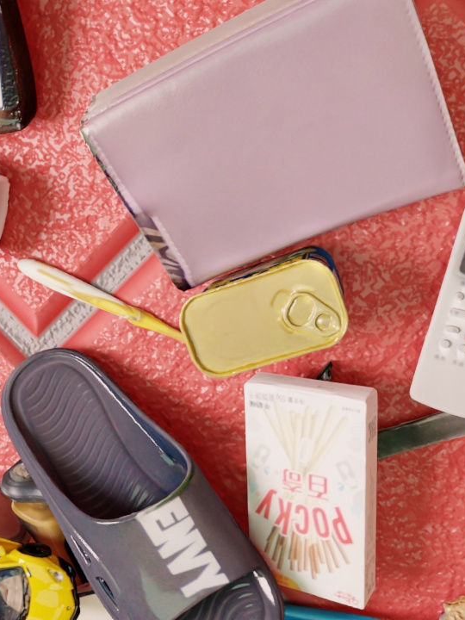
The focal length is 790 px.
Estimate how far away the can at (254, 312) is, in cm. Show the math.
Edge pixels: (184, 340), (342, 287)
Physical size ~ 11.1 cm
Size in the image = sqrt((342 - 184)**2 + (340 - 287)**2) = 167 px
Depth = focal length * physical size / size in the image = 790 * 11.1 / 167 = 52.5 cm
